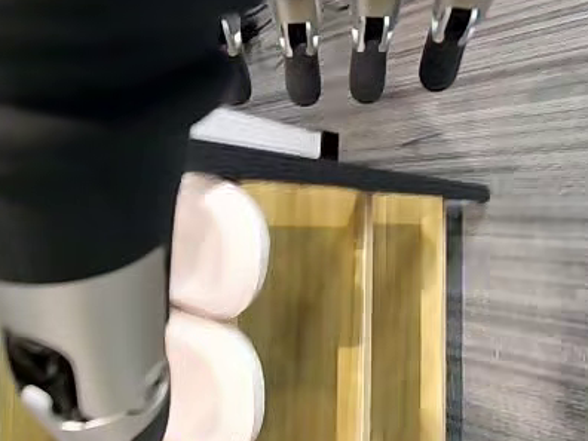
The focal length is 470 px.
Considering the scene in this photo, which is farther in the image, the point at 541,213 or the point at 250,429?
the point at 541,213

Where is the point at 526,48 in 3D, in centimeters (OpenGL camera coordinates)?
(30.6, 22.8, -61.2)

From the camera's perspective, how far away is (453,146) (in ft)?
2.218

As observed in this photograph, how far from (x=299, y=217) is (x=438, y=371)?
286 millimetres

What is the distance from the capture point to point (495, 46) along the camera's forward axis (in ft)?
2.092

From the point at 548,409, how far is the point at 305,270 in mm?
373

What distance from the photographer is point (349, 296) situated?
0.458 metres

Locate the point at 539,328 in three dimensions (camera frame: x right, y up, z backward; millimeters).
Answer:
(311, -136, -611)

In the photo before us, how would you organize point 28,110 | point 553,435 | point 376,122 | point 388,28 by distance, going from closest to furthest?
1. point 28,110
2. point 388,28
3. point 553,435
4. point 376,122

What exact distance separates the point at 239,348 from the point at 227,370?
0.015 metres

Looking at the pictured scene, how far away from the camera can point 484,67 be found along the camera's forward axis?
646mm

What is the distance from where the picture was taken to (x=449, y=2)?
134 mm

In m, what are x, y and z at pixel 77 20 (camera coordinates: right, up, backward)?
(-0.019, 0.018, -0.040)

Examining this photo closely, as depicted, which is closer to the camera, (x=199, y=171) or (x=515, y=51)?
(x=199, y=171)

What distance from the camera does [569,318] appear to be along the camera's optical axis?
0.589 meters

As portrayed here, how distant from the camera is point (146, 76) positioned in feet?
0.156

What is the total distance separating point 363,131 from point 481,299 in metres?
0.316

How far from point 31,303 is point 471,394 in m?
0.709

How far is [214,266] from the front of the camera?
1.035ft

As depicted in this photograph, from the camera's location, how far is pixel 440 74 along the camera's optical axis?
0.176m

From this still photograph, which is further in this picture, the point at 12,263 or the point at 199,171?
the point at 199,171

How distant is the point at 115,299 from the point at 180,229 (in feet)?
0.954

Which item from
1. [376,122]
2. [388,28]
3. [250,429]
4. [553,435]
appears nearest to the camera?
[388,28]
